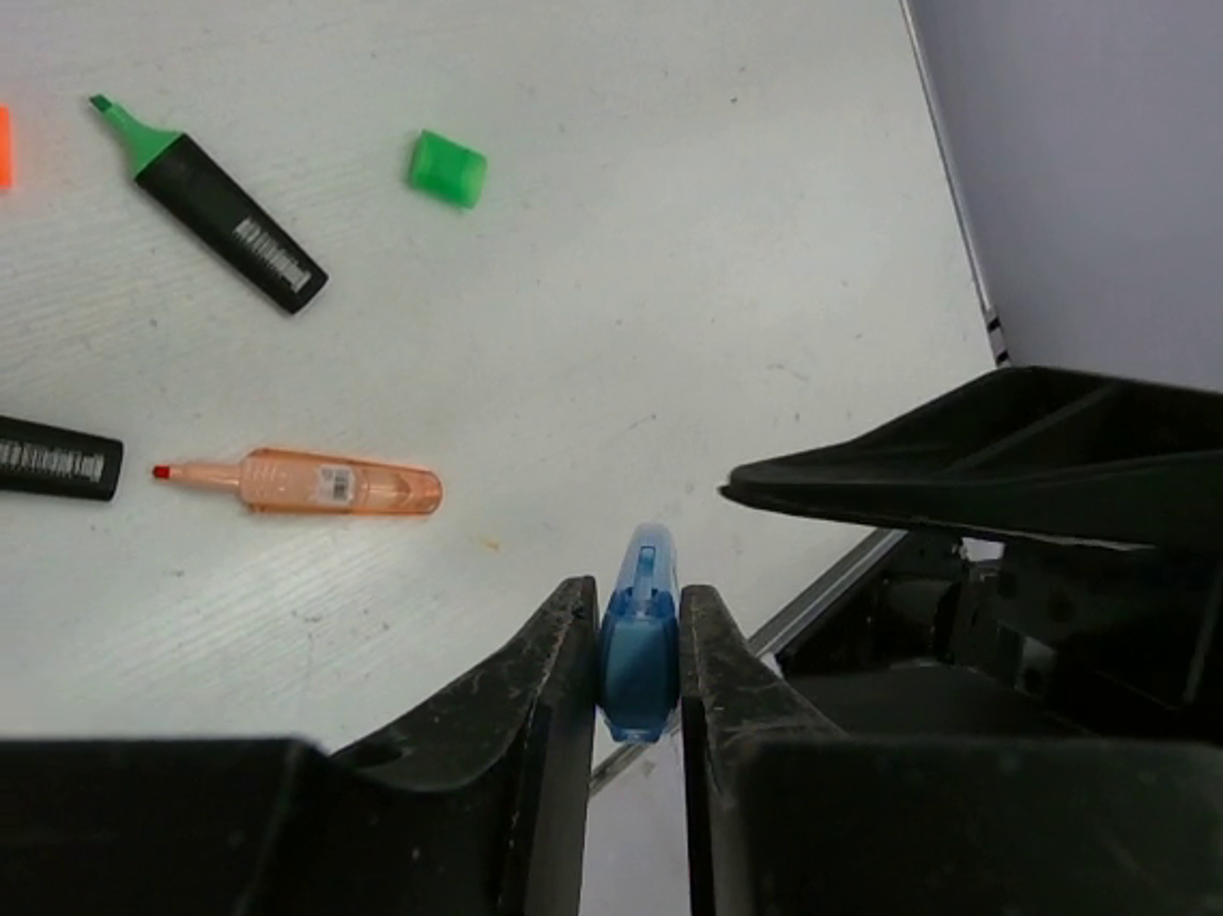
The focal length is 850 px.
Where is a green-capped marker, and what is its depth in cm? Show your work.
Pixel: (168, 164)
Endpoints: (182, 220), (223, 173)
Apparent span = sqrt((223 - 182)**2 + (220 - 173)**2) = 62 px
Actual span ~ 2.4 cm
Depth = focal length * actual span / apparent span = 850 * 2.4 / 62 = 32.9 cm
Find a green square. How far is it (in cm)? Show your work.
Pixel: (445, 170)
Endpoints: (436, 196), (458, 145)
Apparent span = sqrt((458 - 436)**2 + (196 - 145)**2) = 56 px
Actual span ~ 2.5 cm
Depth = focal length * actual span / apparent span = 850 * 2.5 / 56 = 37.9 cm
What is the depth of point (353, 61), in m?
0.370
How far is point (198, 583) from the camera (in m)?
0.343
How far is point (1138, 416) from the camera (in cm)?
16.3
